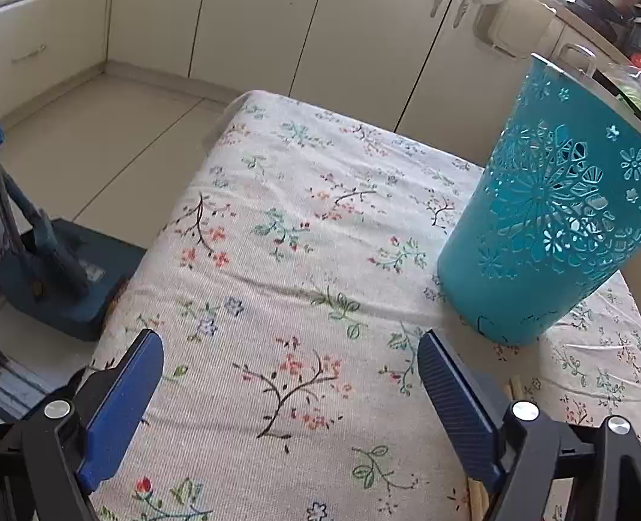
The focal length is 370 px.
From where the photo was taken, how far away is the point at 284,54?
1041 mm

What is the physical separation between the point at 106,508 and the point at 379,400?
13.2 cm

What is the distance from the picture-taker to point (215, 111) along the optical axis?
1.162 meters

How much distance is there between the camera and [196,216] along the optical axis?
211 millimetres

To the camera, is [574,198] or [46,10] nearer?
[574,198]

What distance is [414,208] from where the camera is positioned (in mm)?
301

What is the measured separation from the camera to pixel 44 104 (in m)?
0.885

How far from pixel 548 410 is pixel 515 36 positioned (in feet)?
3.265

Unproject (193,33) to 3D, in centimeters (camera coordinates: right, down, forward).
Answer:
(-40.9, -75.4, 100.7)

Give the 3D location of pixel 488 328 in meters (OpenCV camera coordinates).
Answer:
(0.110, 0.045, 0.221)

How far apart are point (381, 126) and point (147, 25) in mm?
894

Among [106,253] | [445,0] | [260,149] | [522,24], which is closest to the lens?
[260,149]

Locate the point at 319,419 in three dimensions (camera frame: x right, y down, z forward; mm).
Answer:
(1, 71, 154)

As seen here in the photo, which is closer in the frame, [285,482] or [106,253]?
[285,482]

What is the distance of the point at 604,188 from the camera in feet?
0.446

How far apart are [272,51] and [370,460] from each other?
3.857 feet

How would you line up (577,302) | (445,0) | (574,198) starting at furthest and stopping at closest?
(445,0)
(577,302)
(574,198)

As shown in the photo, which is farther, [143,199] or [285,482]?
[143,199]

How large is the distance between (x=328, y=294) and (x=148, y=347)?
0.118 meters

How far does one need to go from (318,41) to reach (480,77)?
52.4cm

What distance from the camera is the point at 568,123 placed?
0.140 metres

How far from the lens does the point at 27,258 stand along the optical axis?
0.423 meters

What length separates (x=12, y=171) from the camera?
2.296 ft
